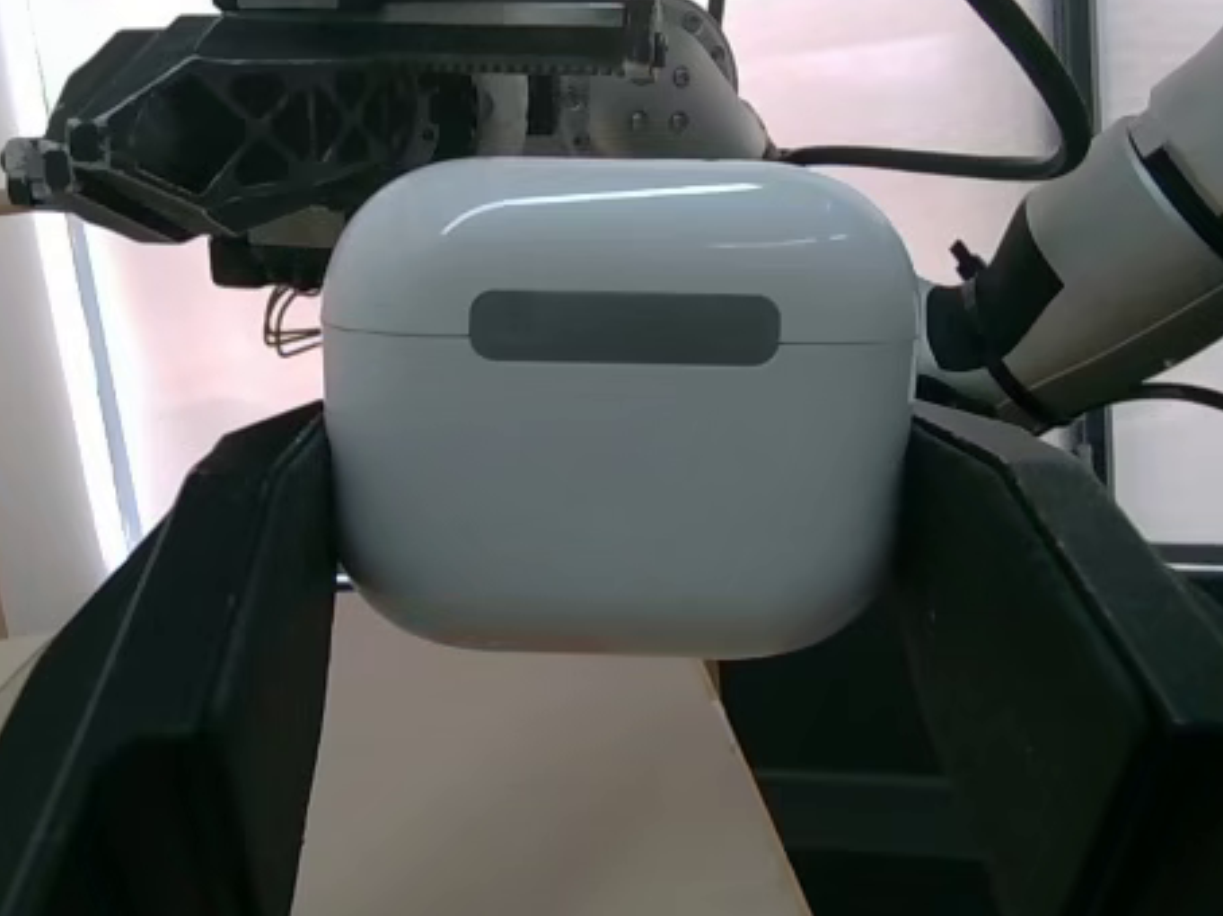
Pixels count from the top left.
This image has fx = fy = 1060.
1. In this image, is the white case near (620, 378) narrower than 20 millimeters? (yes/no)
No
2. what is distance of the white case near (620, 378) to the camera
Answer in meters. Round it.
Close to 0.09 meters.
